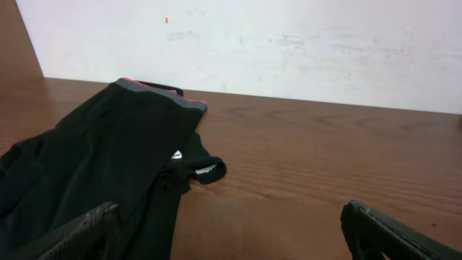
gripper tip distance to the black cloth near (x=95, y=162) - 0.29 m
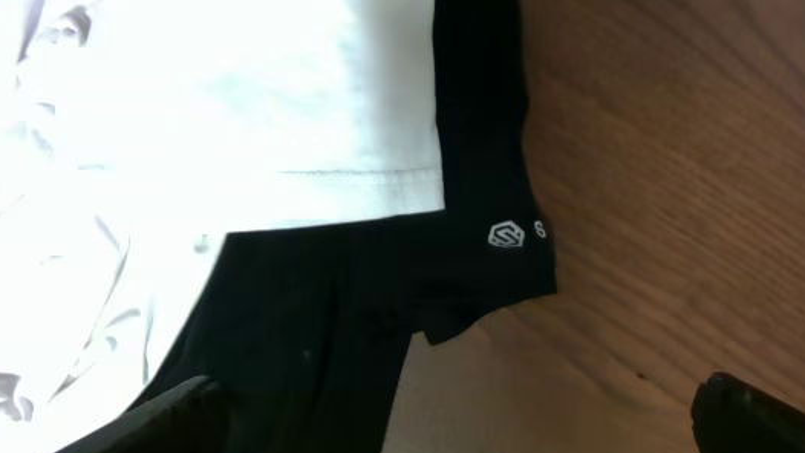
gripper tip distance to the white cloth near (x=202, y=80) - 0.19 m
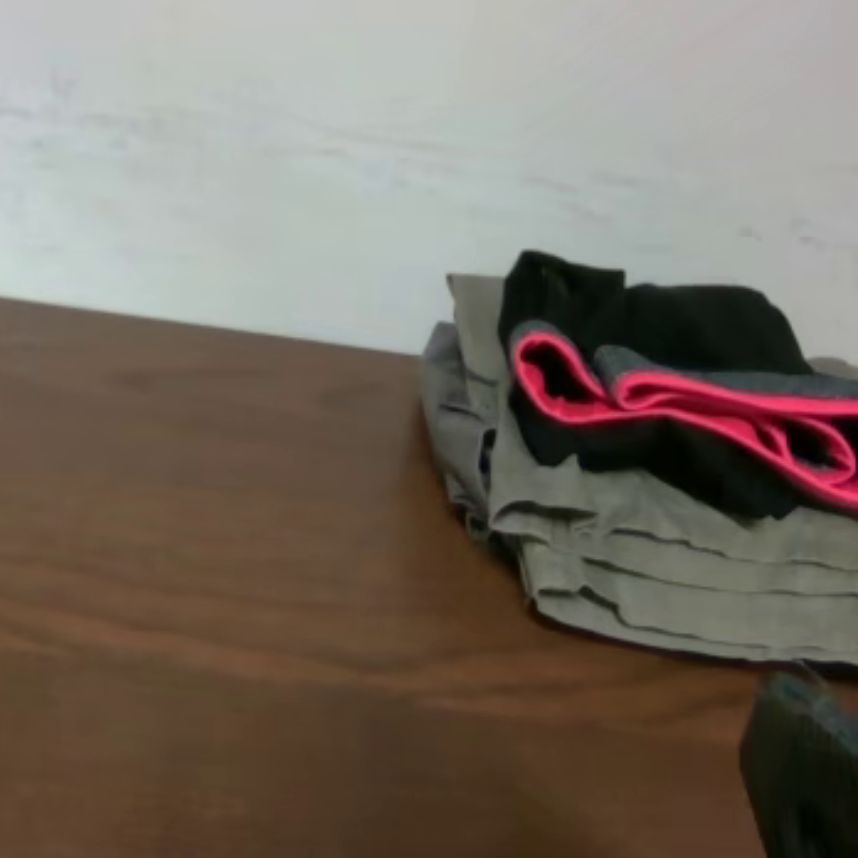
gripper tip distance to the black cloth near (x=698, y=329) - 0.42 m
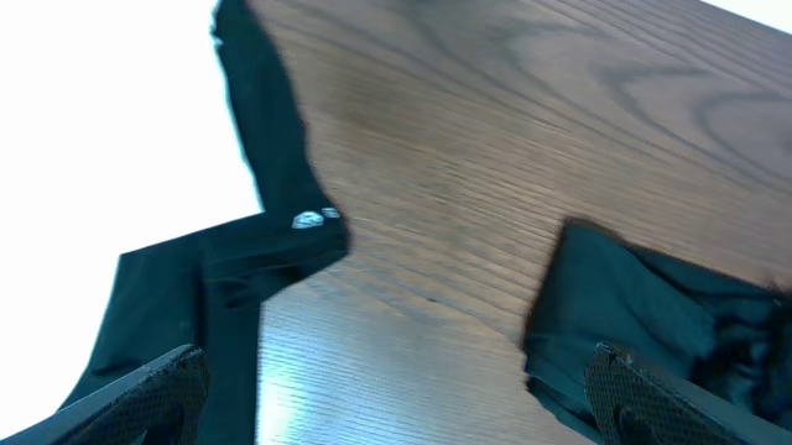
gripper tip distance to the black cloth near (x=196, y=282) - 0.24 m
